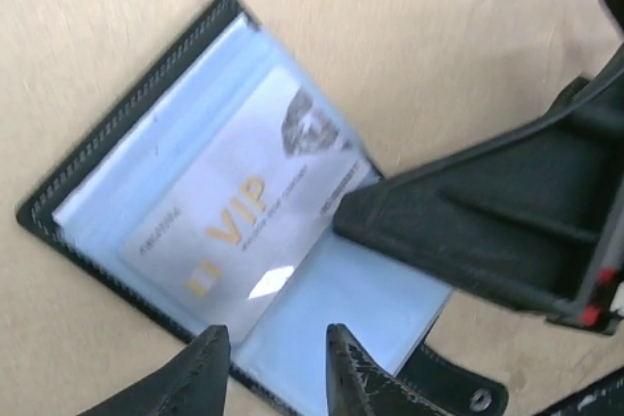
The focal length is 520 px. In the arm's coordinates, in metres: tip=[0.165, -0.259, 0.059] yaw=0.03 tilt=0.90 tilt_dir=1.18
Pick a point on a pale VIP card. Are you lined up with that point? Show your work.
Pale VIP card: pixel (239, 212)
Where the gripper would land if lowered straight down: (228, 315)
Error right in the picture ≈ 0.003 m
Error up in the picture ≈ 0.037 m
Picture right, in the arm's axes = (cos(yaw), sin(yaw)) = (cos(0.03), sin(0.03)) = (1.000, 0.030)
Picture up, in the arm's axes = (-sin(yaw), cos(yaw)) = (-0.030, 1.000)
Move = error right * picture right + error up * picture up = 0.003 * (1.000, 0.030) + 0.037 * (-0.030, 1.000) = (0.002, 0.037) m
Goal = tip + move = (0.165, -0.259) + (0.002, 0.037) = (0.167, -0.222) m
Distance to move = sqrt(0.002^2 + 0.037^2) = 0.037 m
Lined up (within 0.02 m)? 0.037 >= 0.02, so no
